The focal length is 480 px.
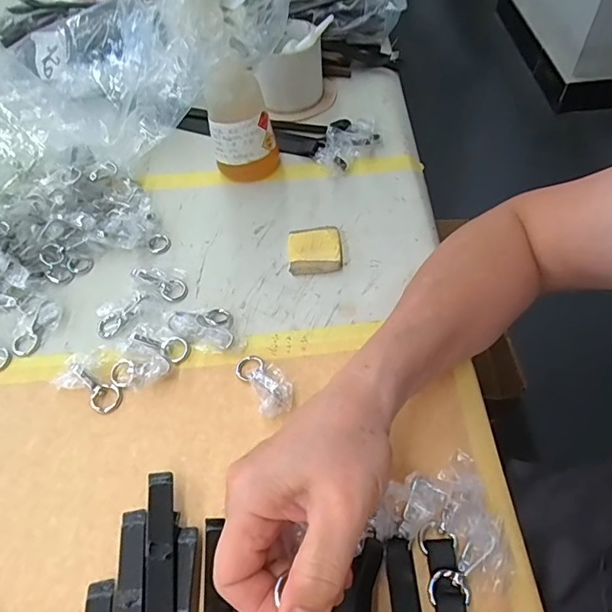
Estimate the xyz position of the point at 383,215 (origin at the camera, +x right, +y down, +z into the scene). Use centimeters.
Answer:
(7.5, -8.7, 45.8)

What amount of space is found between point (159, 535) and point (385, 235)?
11.94 inches

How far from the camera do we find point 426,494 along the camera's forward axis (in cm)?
28.8

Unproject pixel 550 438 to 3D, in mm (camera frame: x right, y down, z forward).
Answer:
(423, 229, 822)

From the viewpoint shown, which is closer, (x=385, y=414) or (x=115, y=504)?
(x=385, y=414)

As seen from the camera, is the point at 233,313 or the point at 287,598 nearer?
the point at 287,598

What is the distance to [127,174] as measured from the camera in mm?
498

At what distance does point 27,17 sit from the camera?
63.1 centimetres

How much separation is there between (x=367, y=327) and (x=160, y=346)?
166mm

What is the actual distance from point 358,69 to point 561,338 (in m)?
0.507

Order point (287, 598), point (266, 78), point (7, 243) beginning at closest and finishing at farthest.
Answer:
point (287, 598) → point (7, 243) → point (266, 78)

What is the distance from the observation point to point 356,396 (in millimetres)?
250

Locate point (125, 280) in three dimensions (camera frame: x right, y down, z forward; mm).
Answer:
(-162, -22, 426)

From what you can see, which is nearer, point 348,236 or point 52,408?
point 52,408

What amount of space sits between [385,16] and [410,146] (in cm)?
19.8

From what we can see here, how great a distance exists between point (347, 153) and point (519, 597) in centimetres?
40.4

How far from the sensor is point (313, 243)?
42.8 centimetres

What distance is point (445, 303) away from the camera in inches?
12.49

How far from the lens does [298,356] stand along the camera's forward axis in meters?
0.375

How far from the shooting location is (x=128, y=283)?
42.3 cm

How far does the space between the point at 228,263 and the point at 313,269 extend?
81 millimetres

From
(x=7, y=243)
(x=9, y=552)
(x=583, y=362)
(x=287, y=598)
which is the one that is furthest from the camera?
(x=583, y=362)

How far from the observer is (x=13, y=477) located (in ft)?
1.105
